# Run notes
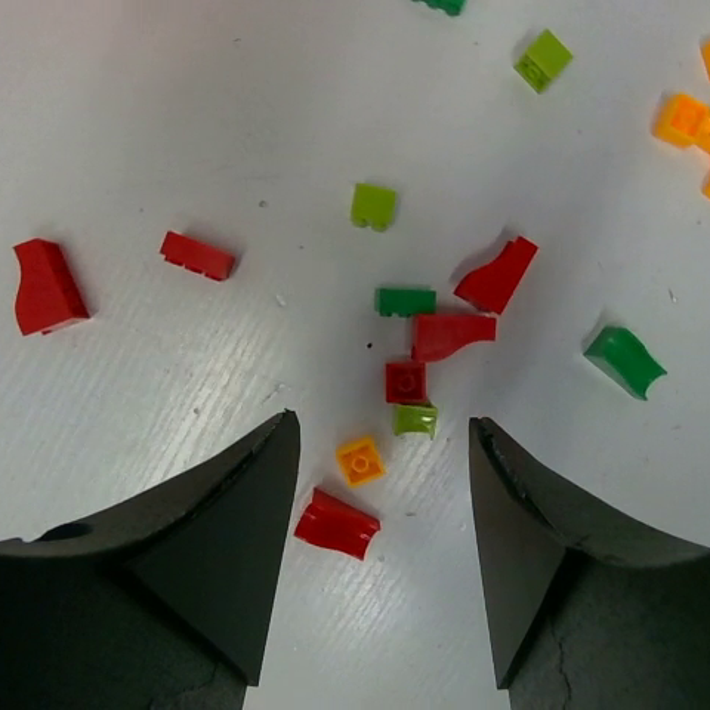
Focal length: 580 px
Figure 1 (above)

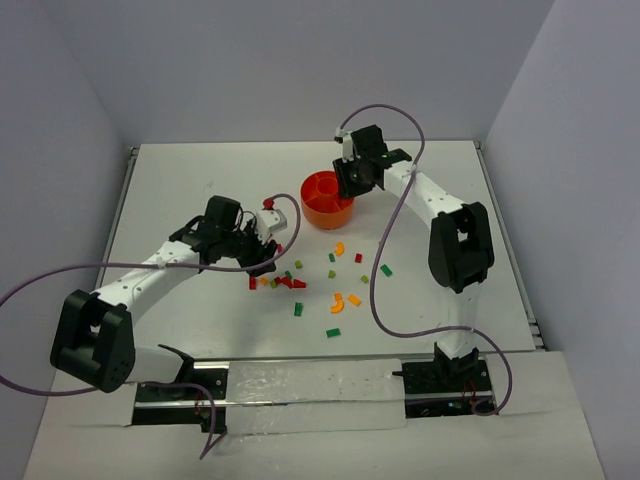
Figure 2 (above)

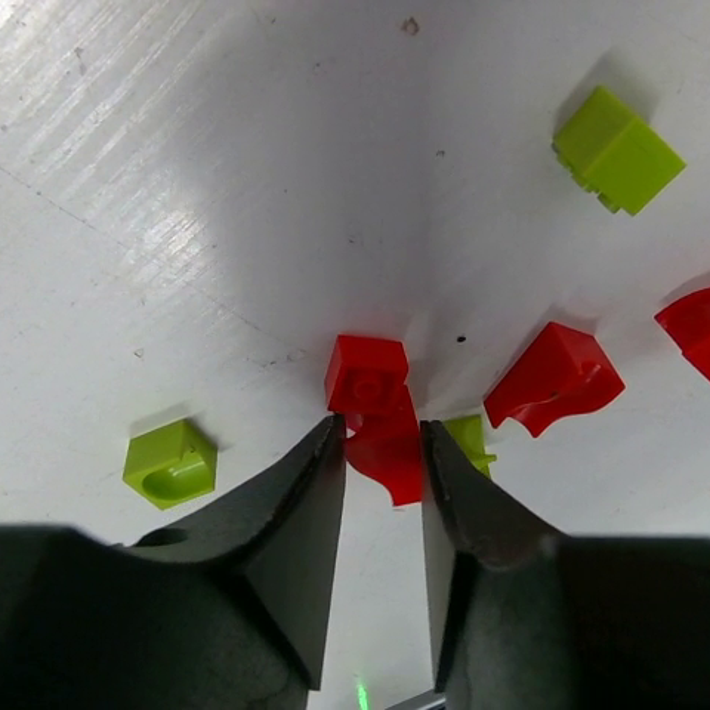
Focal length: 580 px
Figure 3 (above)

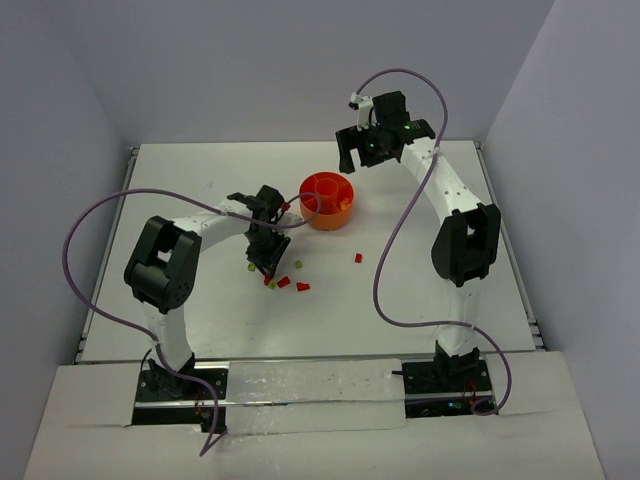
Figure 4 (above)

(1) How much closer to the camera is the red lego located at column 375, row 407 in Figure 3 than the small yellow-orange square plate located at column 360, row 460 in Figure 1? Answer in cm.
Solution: 9.7 cm
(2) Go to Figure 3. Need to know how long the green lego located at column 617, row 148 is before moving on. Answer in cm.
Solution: Approx. 2.2 cm
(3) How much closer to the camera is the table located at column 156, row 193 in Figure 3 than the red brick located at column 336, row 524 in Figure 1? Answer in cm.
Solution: 13.0 cm
